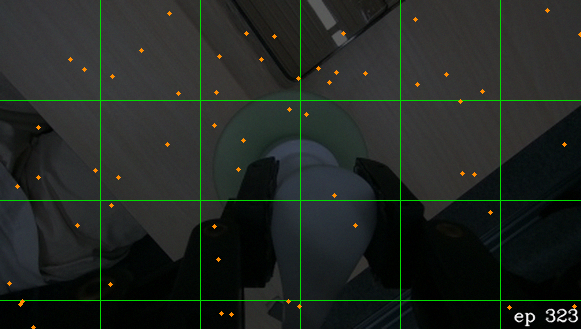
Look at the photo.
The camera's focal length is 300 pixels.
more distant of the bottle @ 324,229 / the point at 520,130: The point at 520,130
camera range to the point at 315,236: 8.7 cm
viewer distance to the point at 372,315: 112.2 cm
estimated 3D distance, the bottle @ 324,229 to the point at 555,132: 139.5 cm
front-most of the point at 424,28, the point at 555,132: The point at 424,28
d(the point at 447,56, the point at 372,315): 105.3 cm
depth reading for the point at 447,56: 34.7 cm
